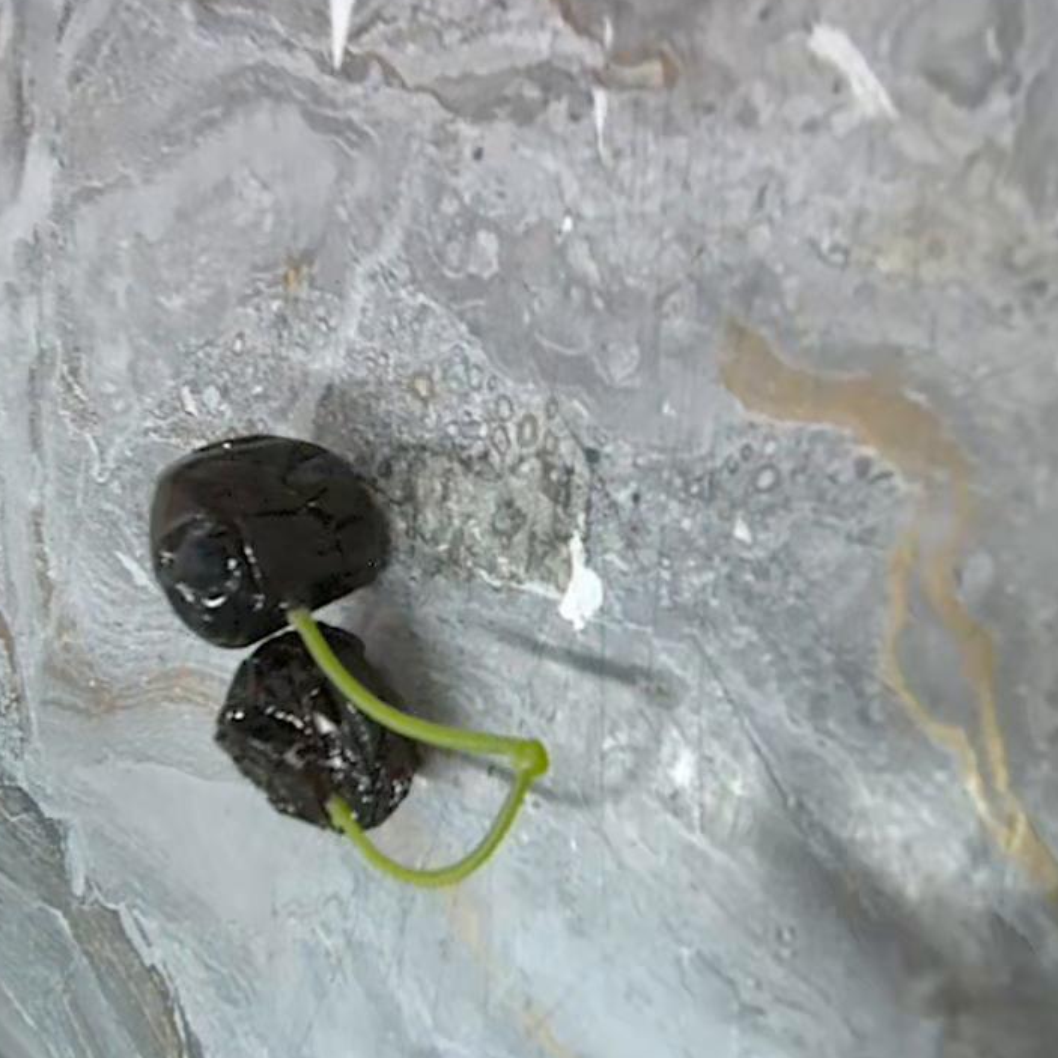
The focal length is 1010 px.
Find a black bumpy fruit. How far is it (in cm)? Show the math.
Pixel: (261, 527)
Endpoints: (159, 583), (359, 476)
Size in pixels = √((359 − 159)² + (583 − 476)²) = 227 px
Physical size ≈ 3.2 cm
Depth = focal length × physical size / size in pixels = 1010 × 3.2 / 227 = 14.2 cm
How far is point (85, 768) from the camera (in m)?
0.224
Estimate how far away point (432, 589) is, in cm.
15.2
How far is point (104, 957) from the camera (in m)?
0.227
